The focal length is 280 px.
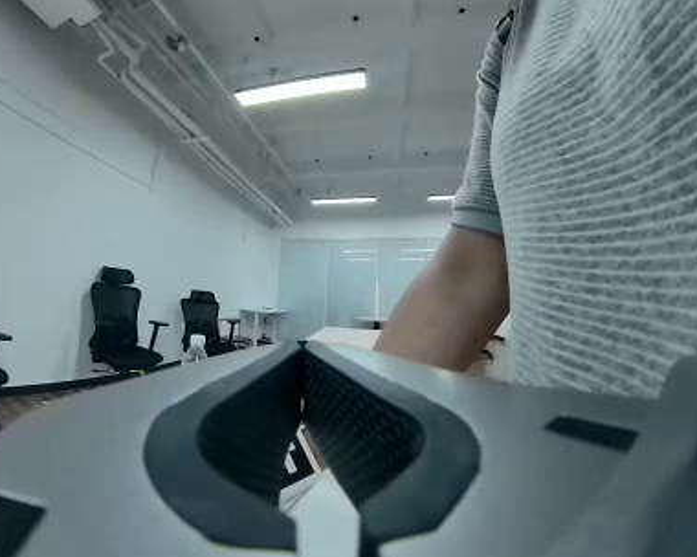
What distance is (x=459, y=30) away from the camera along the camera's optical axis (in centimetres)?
188.7

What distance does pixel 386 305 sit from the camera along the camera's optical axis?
4499mm

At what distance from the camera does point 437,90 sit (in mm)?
2685

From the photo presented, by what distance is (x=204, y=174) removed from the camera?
126.26 inches

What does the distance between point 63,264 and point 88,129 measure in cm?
125.4

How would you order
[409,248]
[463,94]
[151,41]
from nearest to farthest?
[151,41] → [463,94] → [409,248]

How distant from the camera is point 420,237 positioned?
15.302ft

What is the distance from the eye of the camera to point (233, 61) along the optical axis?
2067 mm

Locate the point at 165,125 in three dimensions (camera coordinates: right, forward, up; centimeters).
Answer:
(-208.9, 240.3, 169.3)

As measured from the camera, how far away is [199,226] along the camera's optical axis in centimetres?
323.6

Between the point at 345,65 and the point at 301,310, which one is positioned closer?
the point at 345,65

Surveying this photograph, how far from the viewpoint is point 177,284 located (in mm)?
2968

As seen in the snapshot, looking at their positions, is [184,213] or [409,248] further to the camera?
[409,248]

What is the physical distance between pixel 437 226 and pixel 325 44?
11.166 feet

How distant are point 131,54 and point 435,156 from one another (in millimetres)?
4177

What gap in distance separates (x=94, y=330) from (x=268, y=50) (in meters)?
3.216

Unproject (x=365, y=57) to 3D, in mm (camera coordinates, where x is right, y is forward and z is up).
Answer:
(263, 2207, 2152)

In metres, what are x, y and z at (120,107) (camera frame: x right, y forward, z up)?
(-2.239, 1.788, 1.593)

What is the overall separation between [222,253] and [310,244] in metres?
1.669

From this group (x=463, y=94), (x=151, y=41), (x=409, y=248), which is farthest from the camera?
(x=409, y=248)

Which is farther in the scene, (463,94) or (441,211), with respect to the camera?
(441,211)

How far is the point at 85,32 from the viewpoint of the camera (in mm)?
1076

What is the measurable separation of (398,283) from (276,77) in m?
3.449
